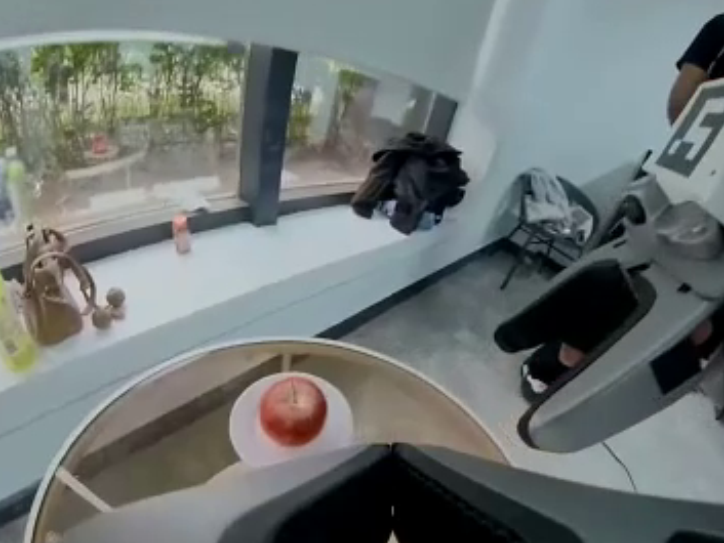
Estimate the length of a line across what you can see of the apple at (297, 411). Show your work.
Physical size ≈ 8.2 cm
Edge pixels: (259, 411), (327, 411)
Apparent size = 327 - 259 = 68 px
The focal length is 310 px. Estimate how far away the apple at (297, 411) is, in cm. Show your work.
Distance from the camera = focal length * physical size / apparent size = 310 * 8.2 / 68 = 37.4 cm
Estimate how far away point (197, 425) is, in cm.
36.8
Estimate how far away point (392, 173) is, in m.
1.279
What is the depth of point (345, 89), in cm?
104.8
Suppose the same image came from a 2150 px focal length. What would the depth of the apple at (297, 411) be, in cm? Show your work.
Distance from the camera = focal length * physical size / apparent size = 2150 * 8.2 / 68 = 259.3 cm
